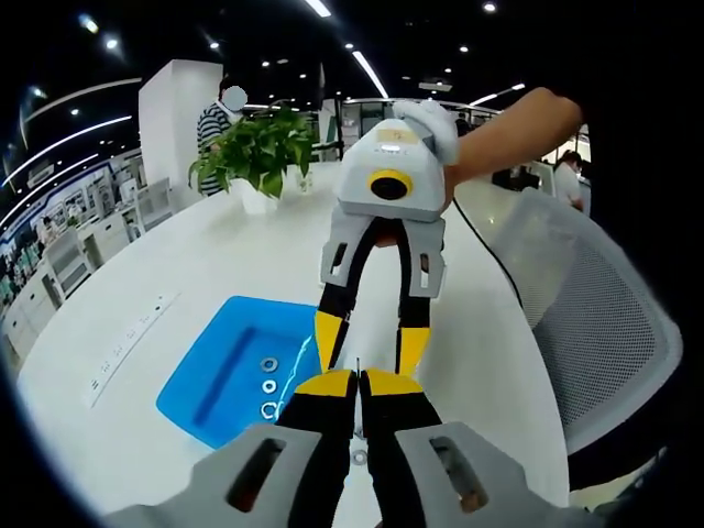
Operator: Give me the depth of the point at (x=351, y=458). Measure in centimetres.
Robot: I'd say 14.3 cm.
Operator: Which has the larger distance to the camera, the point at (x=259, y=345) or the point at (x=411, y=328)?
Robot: The farther one is the point at (x=259, y=345).
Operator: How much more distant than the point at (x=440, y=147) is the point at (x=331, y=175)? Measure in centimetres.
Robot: Around 102.8 cm deeper.
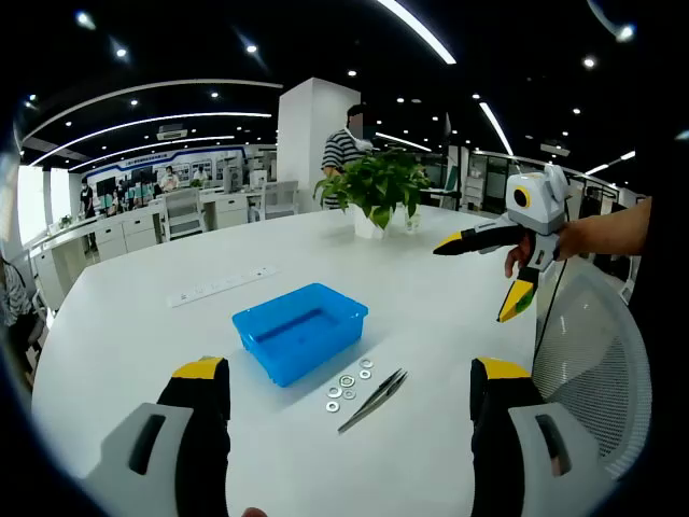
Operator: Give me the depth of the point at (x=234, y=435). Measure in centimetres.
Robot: I'd say 16.3 cm.
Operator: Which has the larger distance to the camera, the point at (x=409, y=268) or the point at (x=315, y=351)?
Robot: The farther one is the point at (x=409, y=268).
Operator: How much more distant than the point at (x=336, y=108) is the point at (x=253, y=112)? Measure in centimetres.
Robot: Around 79.3 cm deeper.
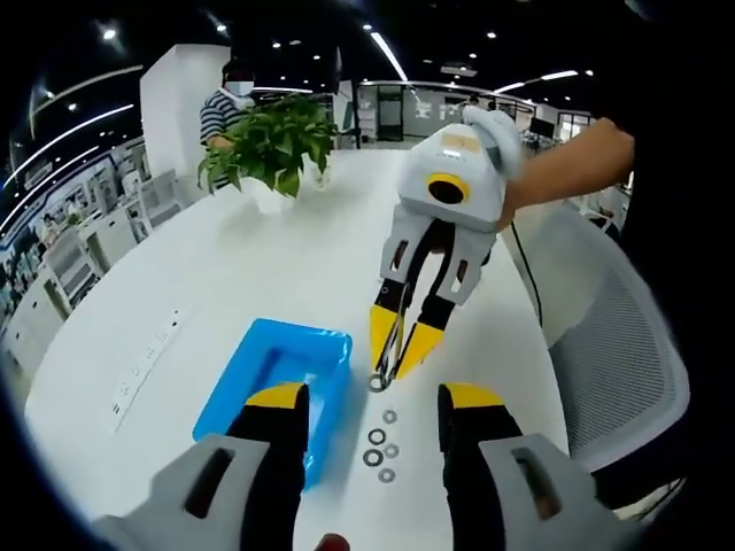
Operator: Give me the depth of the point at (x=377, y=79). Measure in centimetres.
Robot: I'd say 439.8 cm.
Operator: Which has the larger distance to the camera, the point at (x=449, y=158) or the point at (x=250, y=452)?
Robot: The farther one is the point at (x=449, y=158).
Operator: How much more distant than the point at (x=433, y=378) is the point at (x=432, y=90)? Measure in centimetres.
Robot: Around 406.9 cm deeper.
